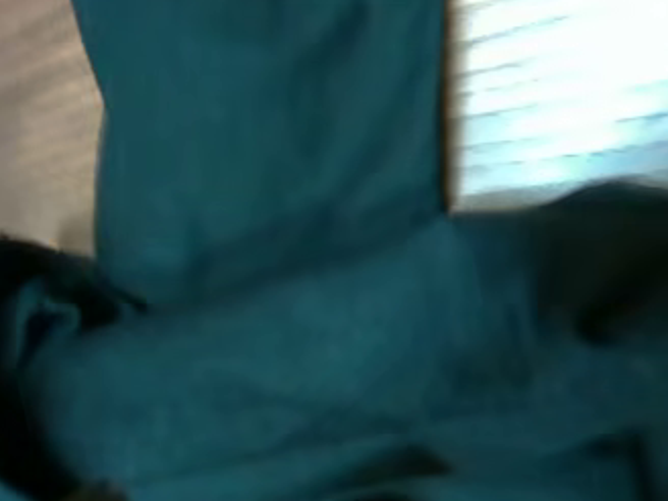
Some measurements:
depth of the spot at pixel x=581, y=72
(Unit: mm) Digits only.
197
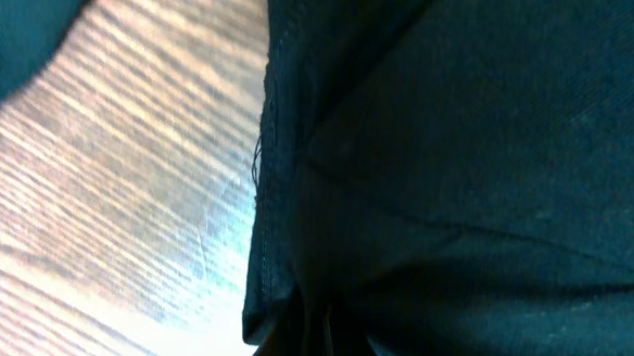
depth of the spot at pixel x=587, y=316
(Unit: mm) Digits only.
97
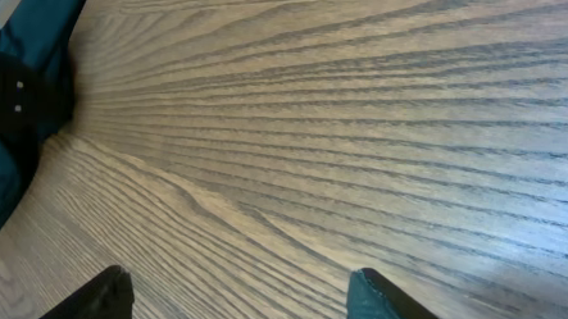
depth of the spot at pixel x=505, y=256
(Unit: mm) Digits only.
156
